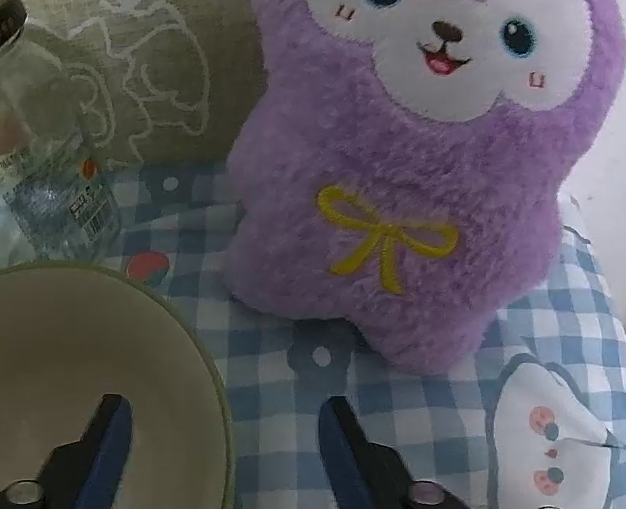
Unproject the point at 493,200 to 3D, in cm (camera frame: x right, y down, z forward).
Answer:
(5.4, -1.7, 12.6)

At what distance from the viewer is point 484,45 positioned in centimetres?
10.7

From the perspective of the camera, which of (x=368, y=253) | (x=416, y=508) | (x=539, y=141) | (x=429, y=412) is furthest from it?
(x=429, y=412)

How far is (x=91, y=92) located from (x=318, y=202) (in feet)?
0.473

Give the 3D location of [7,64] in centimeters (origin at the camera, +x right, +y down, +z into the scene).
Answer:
(-9.7, -6.7, 11.3)

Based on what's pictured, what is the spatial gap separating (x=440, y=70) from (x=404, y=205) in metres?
0.041

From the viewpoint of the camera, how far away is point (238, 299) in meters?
0.199

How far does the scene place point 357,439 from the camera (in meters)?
0.094

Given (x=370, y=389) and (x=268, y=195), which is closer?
(x=268, y=195)

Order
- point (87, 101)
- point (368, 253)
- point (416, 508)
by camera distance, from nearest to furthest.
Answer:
point (416, 508)
point (368, 253)
point (87, 101)

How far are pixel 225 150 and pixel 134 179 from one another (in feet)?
0.177

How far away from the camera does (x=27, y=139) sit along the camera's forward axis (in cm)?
13.2

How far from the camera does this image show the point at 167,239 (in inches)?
8.55

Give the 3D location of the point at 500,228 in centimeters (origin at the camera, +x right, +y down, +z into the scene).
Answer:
(6.0, -0.9, 13.2)

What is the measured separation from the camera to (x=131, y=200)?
0.229m

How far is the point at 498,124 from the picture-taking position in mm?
115

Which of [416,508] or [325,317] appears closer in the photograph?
[416,508]

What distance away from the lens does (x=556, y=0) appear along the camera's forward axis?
4.01 inches

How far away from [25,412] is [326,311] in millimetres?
116

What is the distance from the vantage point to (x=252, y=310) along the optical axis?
7.67 inches

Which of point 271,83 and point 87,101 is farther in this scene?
point 87,101

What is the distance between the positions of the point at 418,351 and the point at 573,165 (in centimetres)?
9.0

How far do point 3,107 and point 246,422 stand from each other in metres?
0.148
